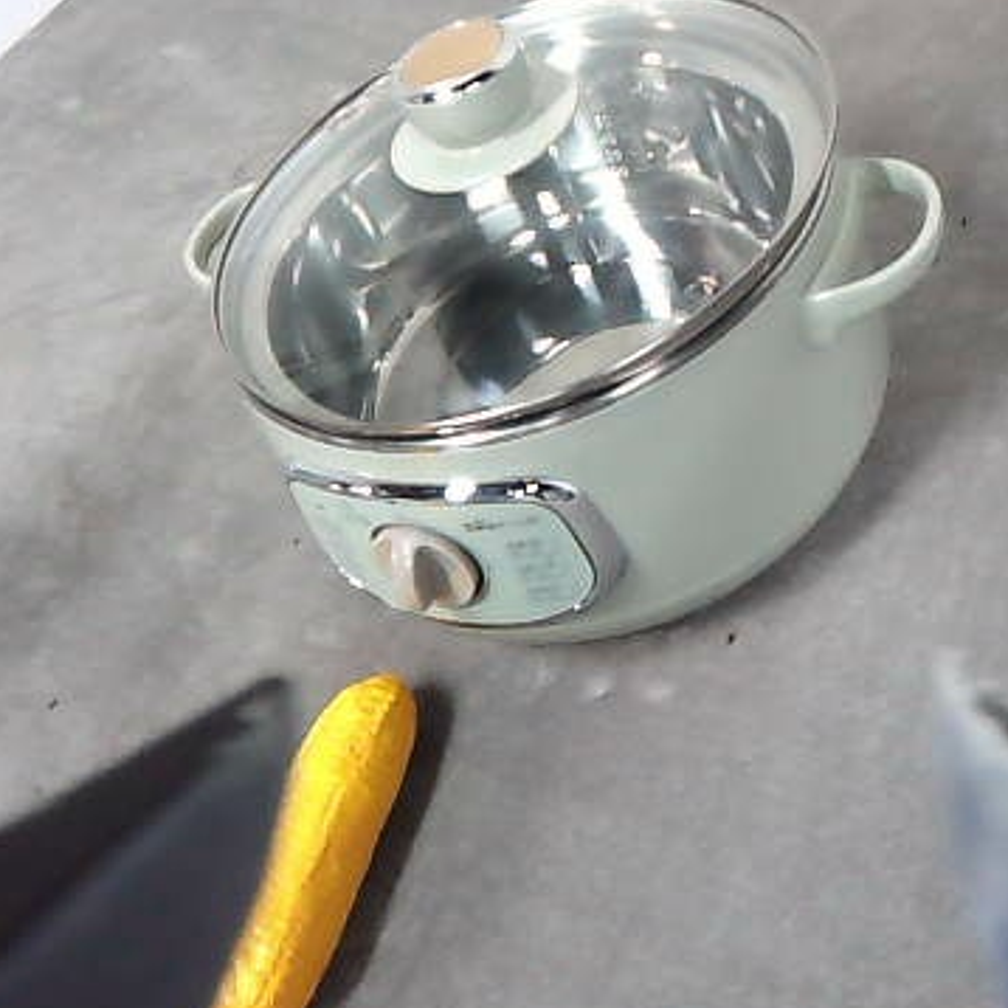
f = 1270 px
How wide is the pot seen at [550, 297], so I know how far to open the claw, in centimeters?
23.0 centimeters
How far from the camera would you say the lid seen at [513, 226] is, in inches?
20.4 inches
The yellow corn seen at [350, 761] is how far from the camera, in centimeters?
44.7 centimeters
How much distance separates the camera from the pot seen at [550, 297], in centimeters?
53.8 centimeters
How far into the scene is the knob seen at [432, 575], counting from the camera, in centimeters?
42.1 centimeters
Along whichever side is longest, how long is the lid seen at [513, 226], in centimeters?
24.0 centimeters
